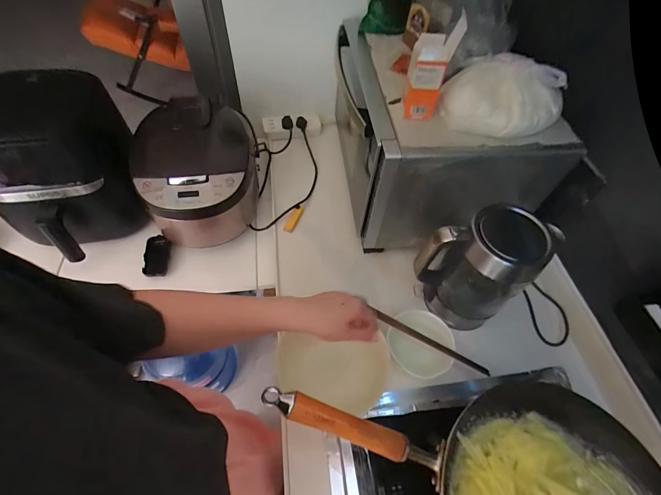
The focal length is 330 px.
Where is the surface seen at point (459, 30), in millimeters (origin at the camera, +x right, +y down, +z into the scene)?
(189, -319, 479)

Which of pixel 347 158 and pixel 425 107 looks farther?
pixel 347 158

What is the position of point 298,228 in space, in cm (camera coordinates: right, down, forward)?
(-7.7, -4.6, 79.0)

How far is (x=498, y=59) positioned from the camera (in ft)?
1.714

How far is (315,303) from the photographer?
1.459 ft

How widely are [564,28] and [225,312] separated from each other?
2.688 feet

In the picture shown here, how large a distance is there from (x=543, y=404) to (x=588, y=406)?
0.054m

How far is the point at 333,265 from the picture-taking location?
0.802 meters

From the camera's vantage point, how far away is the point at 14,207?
630 millimetres

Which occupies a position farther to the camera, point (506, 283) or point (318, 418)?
point (506, 283)

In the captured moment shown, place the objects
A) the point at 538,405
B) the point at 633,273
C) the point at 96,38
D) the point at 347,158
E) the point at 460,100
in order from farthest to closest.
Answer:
the point at 96,38
the point at 347,158
the point at 633,273
the point at 460,100
the point at 538,405

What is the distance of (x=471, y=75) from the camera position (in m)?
0.532

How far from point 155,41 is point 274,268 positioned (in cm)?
183.3

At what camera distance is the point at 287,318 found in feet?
1.374

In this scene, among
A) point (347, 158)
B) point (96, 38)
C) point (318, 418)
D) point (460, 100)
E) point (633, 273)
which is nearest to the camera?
point (318, 418)

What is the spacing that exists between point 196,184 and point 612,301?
82.8cm

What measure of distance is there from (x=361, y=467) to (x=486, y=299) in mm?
343

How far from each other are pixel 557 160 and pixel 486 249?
0.675 ft

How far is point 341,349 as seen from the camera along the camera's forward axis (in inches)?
25.46

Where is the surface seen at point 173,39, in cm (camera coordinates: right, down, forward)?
(-84.4, -111.7, 175.4)

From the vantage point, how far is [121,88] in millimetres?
2034

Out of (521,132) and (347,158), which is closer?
(521,132)

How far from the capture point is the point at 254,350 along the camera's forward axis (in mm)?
1327
